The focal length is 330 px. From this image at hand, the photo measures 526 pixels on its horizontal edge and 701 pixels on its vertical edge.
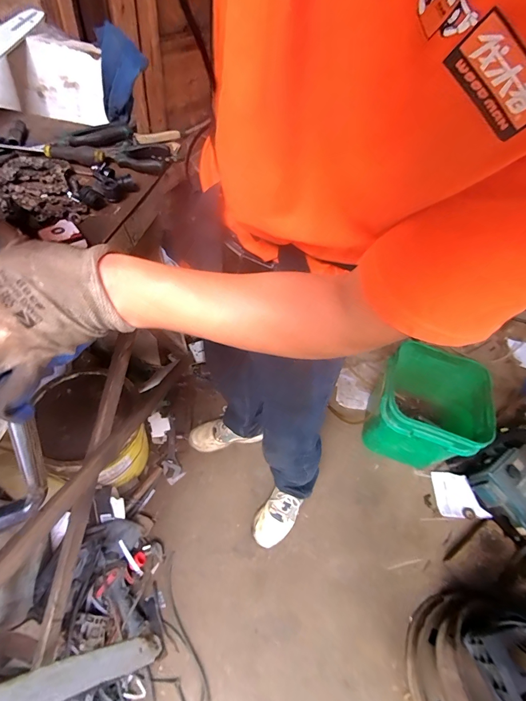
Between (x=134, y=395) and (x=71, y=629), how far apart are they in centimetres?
58.9

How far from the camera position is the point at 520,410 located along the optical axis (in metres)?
1.40

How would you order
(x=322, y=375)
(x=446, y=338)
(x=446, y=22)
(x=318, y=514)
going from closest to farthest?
1. (x=446, y=22)
2. (x=446, y=338)
3. (x=322, y=375)
4. (x=318, y=514)

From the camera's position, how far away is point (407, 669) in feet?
2.84

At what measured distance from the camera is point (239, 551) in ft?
3.34

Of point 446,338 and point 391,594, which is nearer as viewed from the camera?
point 446,338

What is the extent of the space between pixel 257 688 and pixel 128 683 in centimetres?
31.4

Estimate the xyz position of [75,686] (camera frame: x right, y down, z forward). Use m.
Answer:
(-0.352, 0.632, 0.626)

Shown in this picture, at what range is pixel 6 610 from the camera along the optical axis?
0.69 m

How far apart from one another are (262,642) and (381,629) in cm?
33.0

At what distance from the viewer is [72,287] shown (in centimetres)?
25.4

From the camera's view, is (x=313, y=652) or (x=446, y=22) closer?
(x=446, y=22)

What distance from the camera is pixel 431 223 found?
218 millimetres

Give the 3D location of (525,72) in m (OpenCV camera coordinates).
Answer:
(0.110, -0.116, 0.140)

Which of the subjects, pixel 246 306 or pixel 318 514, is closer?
pixel 246 306

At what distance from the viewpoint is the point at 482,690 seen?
71.4cm

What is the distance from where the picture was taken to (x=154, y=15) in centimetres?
93.1

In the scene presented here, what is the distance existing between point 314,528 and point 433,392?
0.60 meters

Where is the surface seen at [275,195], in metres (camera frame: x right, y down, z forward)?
(0.010, -0.130, 0.280)

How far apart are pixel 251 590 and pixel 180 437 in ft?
1.69

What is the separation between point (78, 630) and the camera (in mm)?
834

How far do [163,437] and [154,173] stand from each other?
85.1 cm

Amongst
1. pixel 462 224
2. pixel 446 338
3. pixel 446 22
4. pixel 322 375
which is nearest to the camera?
pixel 446 22
